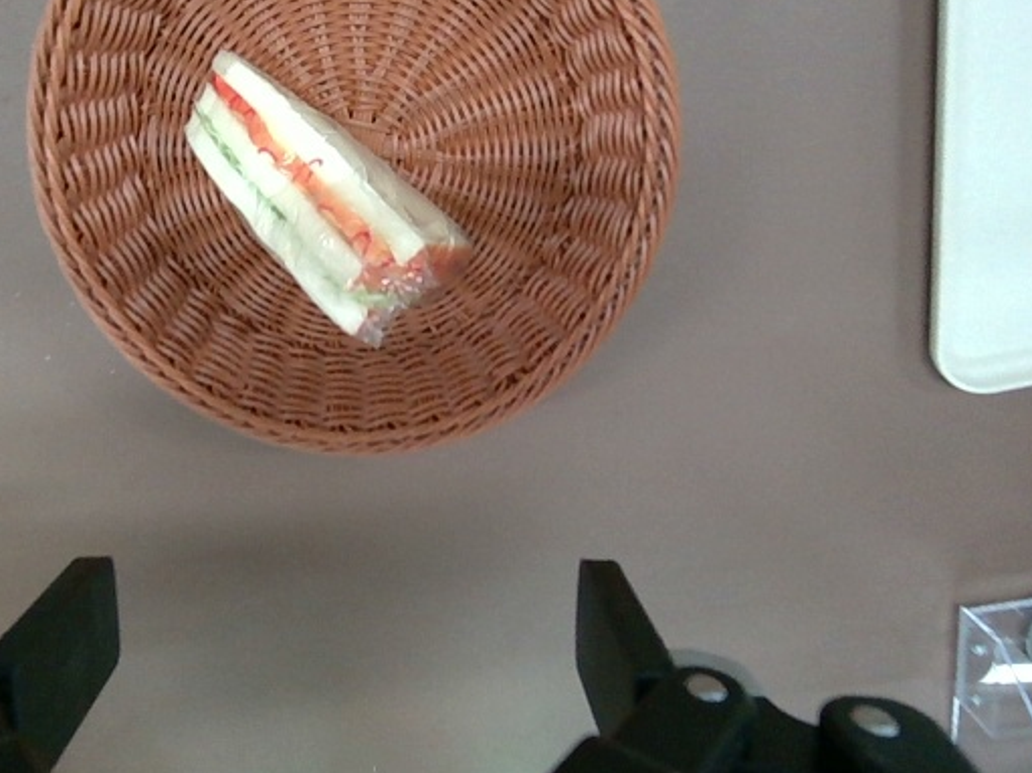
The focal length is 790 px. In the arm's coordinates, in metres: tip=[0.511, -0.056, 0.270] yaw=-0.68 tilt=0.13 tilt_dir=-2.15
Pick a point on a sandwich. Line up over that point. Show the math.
Sandwich: at (326, 218)
Spot straight below the gripper: (378, 270)
Gap right in the image ≈ -0.017 m
Gap up in the image ≈ 0.047 m
Image right, in the arm's axes = (cos(yaw), sin(yaw)) = (cos(-0.68), sin(-0.68)) = (0.778, -0.629)
Image up, in the arm's axes = (-sin(yaw), cos(yaw)) = (0.629, 0.778)
Move = gap right × image right + gap up × image up = -0.017 × (0.778, -0.629) + 0.047 × (0.629, 0.778) = (0.016, 0.047) m
Goal = tip + move = (0.511, -0.056) + (0.016, 0.047) = (0.527, -0.009) m
Distance to move = √(0.016² + 0.047²) = 0.050 m
Lined up before moving (within 0.02 m)? 0.050 ≥ 0.02, so no
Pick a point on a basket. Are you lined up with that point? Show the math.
Basket: at (568, 87)
Spot straight below the gripper: (378, 270)
Gap right in the image ≈ 0.096 m
Gap up in the image ≈ 0.094 m
Image right, in the arm's axes = (cos(yaw), sin(yaw)) = (cos(-0.68), sin(-0.68)) = (0.778, -0.629)
Image up, in the arm's axes = (-sin(yaw), cos(yaw)) = (0.629, 0.778)
Move = gap right × image right + gap up × image up = 0.096 × (0.778, -0.629) + 0.094 × (0.629, 0.778) = (0.134, 0.013) m
Goal = tip + move = (0.511, -0.056) + (0.134, 0.013) = (0.645, -0.043) m
Distance to move = √(0.134² + 0.013²) = 0.135 m
Lined up (within 0.02 m)? 0.135 ≥ 0.02, so no
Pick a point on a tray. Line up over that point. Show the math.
Tray: at (996, 128)
Spot straight below the gripper: (378, 270)
Gap right in the image ≈ 0.325 m
Gap up in the image ≈ 0.072 m
Image right, in the arm's axes = (cos(yaw), sin(yaw)) = (cos(-0.68), sin(-0.68)) = (0.778, -0.629)
Image up, in the arm's axes = (-sin(yaw), cos(yaw)) = (0.629, 0.778)
Move = gap right × image right + gap up × image up = 0.325 × (0.778, -0.629) + 0.072 × (0.629, 0.778) = (0.298, -0.148) m
Goal = tip + move = (0.511, -0.056) + (0.298, -0.148) = (0.809, -0.204) m
Distance to move = √(0.298² + (-0.148)²) = 0.333 m
Lined up before moving (within 0.02 m)? 0.333 ≥ 0.02, so no
